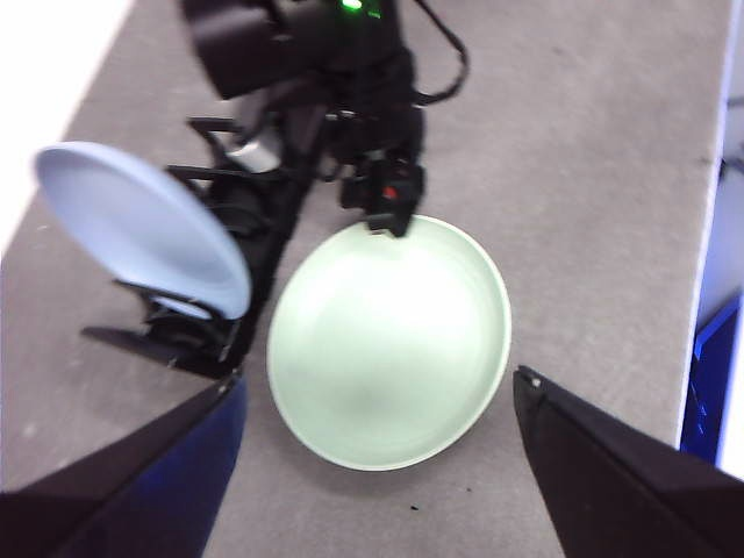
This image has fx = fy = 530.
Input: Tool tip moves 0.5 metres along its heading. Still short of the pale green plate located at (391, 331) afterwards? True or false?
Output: false
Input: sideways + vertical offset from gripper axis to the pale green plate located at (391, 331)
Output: right: 0.008 metres, down: 0.117 metres
